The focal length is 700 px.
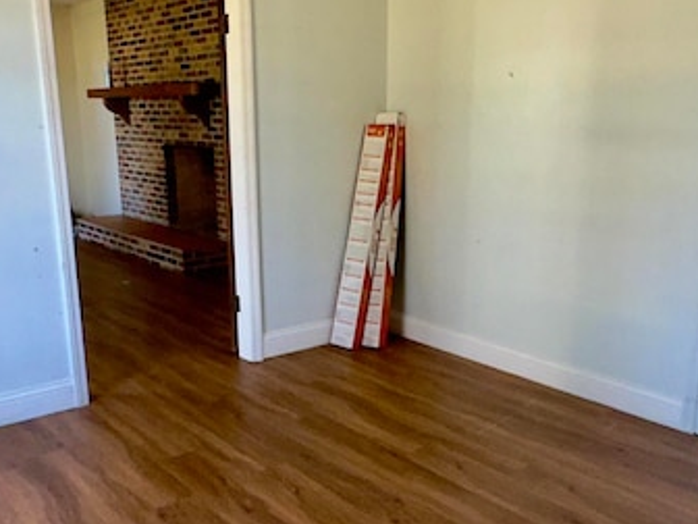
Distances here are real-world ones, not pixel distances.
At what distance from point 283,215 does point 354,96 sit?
2.52 feet

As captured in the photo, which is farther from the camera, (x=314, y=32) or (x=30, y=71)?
(x=314, y=32)

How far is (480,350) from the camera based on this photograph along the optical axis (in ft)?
12.1

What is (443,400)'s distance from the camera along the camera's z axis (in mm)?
3209

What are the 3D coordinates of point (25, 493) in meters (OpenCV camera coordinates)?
(-1.10, 0.80, 2.48)

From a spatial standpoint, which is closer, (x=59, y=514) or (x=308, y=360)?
(x=59, y=514)

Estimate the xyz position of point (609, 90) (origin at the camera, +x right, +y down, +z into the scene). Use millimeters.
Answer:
(1111, -726, 2920)

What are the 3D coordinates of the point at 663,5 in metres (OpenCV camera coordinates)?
(1.24, -1.01, 2.70)

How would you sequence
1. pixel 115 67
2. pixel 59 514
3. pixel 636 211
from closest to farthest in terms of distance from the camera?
1. pixel 59 514
2. pixel 636 211
3. pixel 115 67

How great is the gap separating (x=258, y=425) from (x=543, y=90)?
1.96 metres

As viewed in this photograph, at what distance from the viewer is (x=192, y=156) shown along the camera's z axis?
661 centimetres

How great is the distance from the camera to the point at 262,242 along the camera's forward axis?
3.71 meters

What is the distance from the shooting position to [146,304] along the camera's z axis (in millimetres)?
4906

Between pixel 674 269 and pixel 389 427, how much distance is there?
135 centimetres

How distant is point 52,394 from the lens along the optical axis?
3152mm

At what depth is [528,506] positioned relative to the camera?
2.28m

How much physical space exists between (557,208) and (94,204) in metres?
6.40

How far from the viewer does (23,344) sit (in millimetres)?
3063

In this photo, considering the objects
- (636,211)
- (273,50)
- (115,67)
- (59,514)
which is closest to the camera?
(59,514)

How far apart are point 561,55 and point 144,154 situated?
500 cm

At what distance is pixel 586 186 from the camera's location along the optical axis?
3066mm

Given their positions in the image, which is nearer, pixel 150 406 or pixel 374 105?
pixel 150 406

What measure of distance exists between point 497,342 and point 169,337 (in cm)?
190
